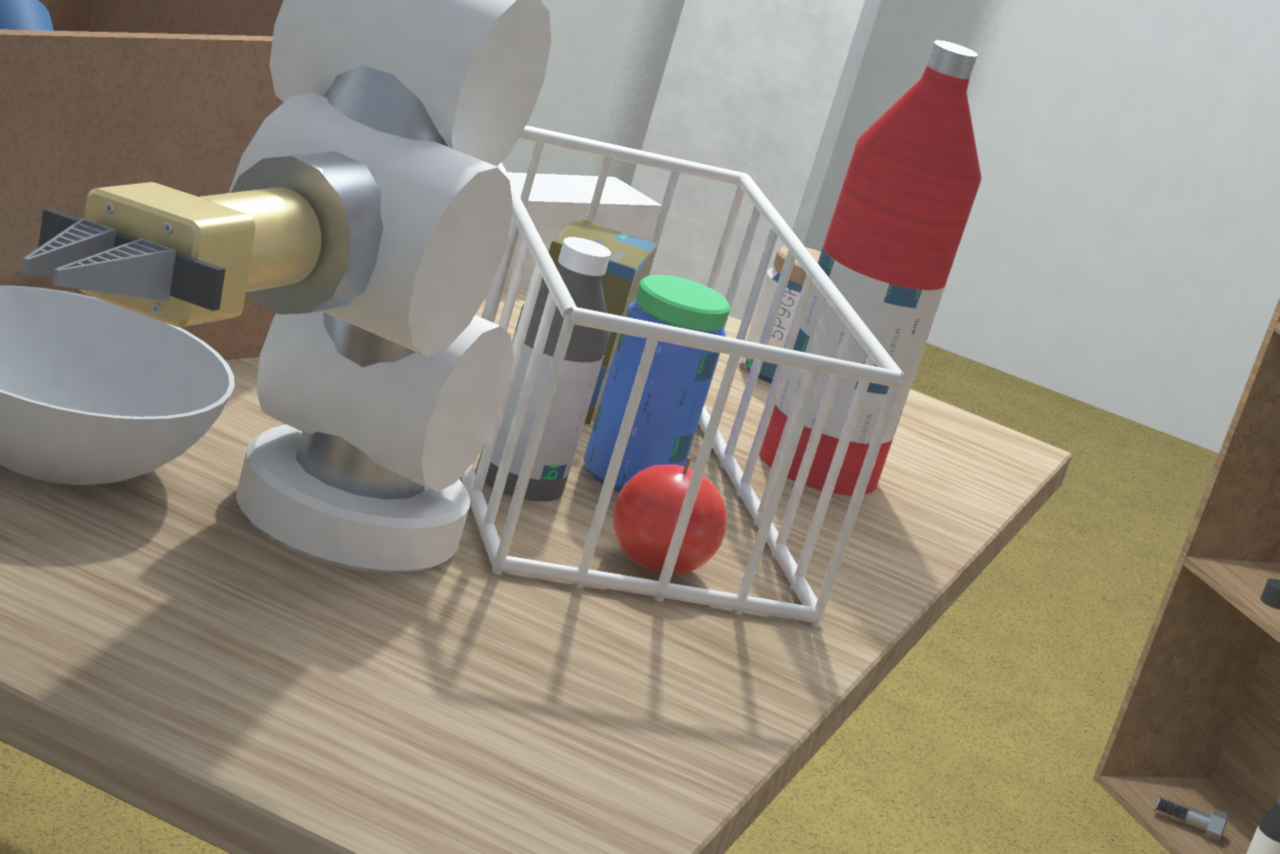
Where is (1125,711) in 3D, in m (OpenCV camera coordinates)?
(0.548, 0.321, 2.962)

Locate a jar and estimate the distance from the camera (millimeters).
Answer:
(665, 384), 1668 millimeters

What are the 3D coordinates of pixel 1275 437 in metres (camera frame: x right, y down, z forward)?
(0.696, 0.011, 2.873)

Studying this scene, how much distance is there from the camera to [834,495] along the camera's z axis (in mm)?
1807

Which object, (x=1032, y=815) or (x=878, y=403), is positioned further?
(x=1032, y=815)

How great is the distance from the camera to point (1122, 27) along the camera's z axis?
164.91 inches

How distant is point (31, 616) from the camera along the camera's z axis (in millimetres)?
1323

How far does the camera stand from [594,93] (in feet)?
14.79

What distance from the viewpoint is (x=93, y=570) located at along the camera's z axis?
54.68 inches

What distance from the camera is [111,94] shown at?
1.55 meters

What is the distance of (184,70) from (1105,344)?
293.3cm

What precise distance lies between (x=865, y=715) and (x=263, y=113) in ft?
4.99

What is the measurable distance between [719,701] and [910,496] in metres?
0.43

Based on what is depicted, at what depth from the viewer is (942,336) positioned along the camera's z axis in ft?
14.47

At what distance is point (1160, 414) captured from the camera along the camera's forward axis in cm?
432.3

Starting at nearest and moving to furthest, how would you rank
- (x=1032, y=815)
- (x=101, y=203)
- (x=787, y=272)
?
1. (x=101, y=203)
2. (x=787, y=272)
3. (x=1032, y=815)

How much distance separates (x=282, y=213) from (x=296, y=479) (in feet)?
0.92

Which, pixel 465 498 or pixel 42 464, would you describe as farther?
pixel 465 498
